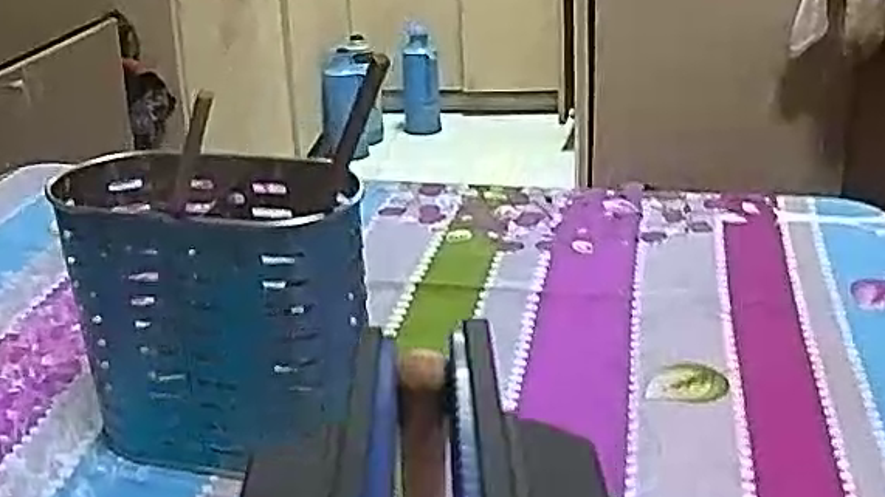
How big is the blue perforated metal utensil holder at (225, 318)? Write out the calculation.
Actual size ≈ 15.8 cm
Edges: (201, 158), (223, 471)
Size in the image = sqrt((223 - 201)^2 + (471 - 158)^2) = 314 px
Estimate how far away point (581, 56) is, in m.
1.862
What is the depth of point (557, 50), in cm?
326.8
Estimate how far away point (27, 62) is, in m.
1.224
